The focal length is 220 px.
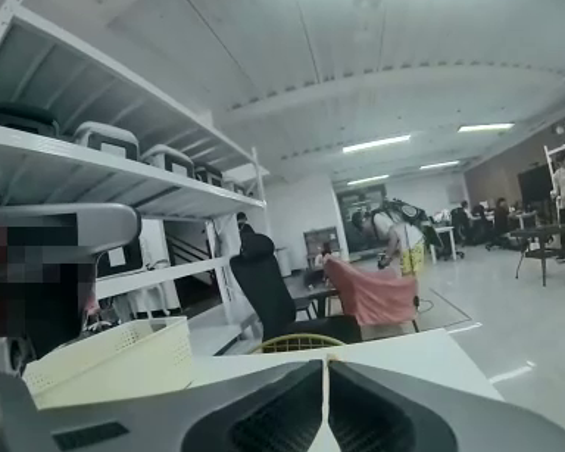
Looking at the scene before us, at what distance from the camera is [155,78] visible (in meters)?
1.97

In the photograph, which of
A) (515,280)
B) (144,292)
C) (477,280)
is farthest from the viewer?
(144,292)

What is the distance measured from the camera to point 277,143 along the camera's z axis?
393.1 cm

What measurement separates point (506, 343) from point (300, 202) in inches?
193.49

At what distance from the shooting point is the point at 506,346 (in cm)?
92.7

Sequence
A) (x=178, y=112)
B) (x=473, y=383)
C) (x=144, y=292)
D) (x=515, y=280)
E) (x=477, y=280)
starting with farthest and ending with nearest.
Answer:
(x=144, y=292) > (x=477, y=280) > (x=515, y=280) > (x=178, y=112) > (x=473, y=383)

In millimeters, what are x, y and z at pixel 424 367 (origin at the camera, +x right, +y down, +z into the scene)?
(231, 236, 277)

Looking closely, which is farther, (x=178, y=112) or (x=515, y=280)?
(x=515, y=280)

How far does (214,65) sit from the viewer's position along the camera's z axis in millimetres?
2007

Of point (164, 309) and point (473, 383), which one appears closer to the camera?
point (473, 383)

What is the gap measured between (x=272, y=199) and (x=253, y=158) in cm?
365.9

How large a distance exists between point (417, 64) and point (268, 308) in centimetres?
305.1

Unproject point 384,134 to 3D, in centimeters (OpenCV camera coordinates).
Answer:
(194.9, -187.0, 400.8)

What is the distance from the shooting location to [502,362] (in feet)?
2.69

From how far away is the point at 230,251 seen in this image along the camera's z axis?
2194 mm

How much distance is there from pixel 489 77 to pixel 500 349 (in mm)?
3253

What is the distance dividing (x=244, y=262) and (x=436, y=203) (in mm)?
5120

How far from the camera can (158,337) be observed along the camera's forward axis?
387 millimetres

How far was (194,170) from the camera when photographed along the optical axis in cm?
137.4

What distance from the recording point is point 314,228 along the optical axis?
5.43 metres

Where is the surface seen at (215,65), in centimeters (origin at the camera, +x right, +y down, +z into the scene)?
(-70.6, -157.6, 201.4)

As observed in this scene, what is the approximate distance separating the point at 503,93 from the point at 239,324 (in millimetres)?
4722

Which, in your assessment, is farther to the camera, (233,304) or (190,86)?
(190,86)
